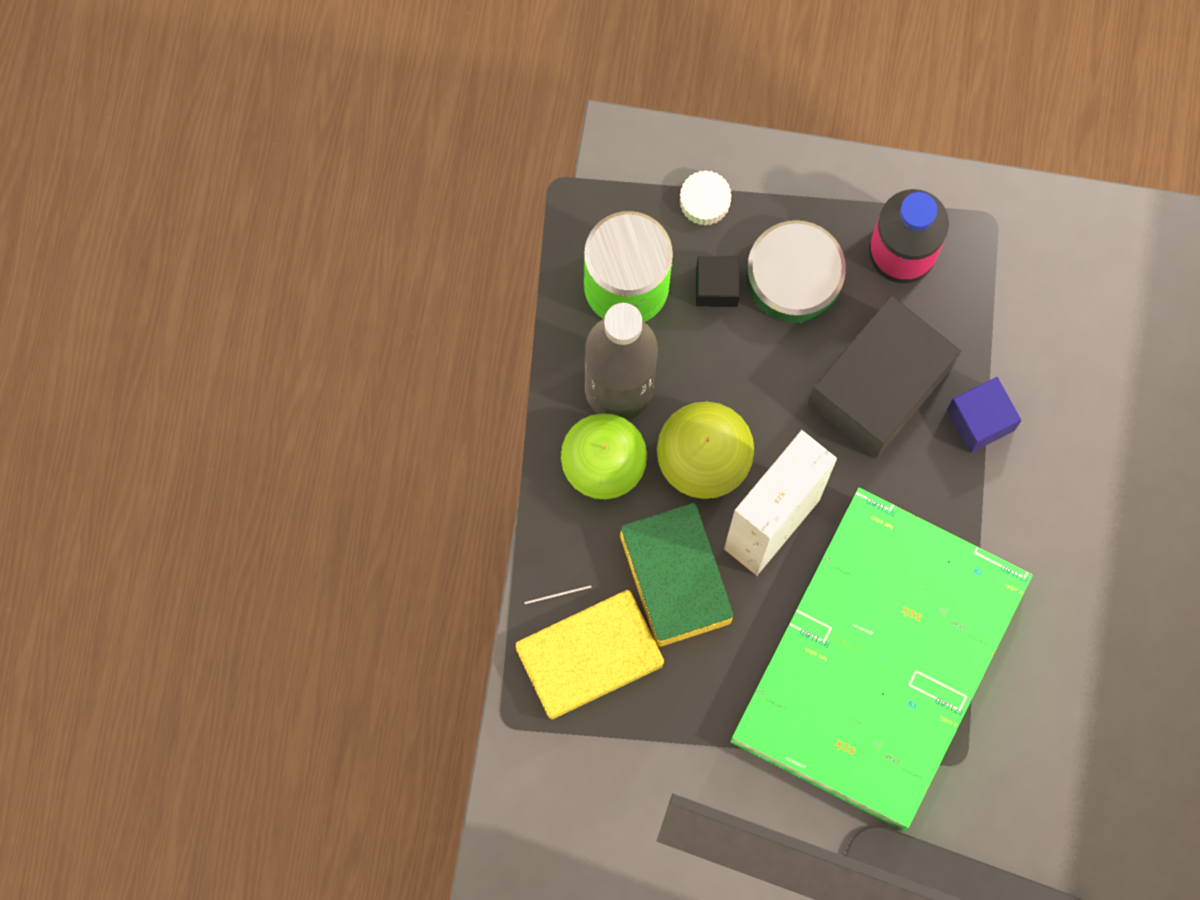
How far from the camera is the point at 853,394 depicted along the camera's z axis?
8.423 ft

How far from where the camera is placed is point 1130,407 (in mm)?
2632

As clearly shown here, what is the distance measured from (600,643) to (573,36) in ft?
4.105

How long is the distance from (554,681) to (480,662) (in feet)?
3.016

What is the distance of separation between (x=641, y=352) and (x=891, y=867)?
1.591ft

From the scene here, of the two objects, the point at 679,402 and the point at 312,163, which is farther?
the point at 312,163

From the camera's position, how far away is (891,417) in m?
2.563

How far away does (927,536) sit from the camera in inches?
101.20

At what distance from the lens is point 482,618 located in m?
3.472

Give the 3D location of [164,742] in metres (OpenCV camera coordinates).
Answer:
(-0.496, 0.333, 3.439)

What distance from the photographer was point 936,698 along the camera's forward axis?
8.340ft

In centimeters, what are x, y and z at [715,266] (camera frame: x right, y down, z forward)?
(10.0, -15.9, 261.6)

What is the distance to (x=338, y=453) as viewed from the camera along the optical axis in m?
3.510

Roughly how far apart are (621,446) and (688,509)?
0.080 m

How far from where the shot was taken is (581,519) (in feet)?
8.551

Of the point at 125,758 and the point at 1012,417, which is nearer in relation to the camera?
the point at 1012,417

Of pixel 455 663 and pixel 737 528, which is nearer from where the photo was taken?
pixel 737 528
